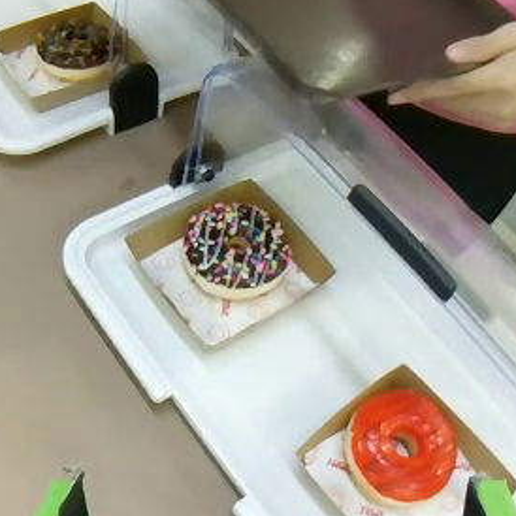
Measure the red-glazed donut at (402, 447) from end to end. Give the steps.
Real size ≈ 9.0 cm
Edges: (387, 391), (414, 501)
Apparent size = √((414 - 387)² + (501 - 391)²) = 113 px
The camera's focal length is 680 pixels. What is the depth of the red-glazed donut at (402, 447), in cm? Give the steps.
Depth = focal length × real size / apparent size = 680 × 9.0 / 113 = 54.2 cm
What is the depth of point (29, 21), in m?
0.71
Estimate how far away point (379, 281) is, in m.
0.64
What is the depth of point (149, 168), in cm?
67.1
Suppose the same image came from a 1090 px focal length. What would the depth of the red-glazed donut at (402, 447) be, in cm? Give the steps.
Depth = focal length × real size / apparent size = 1090 × 9.0 / 113 = 86.8 cm
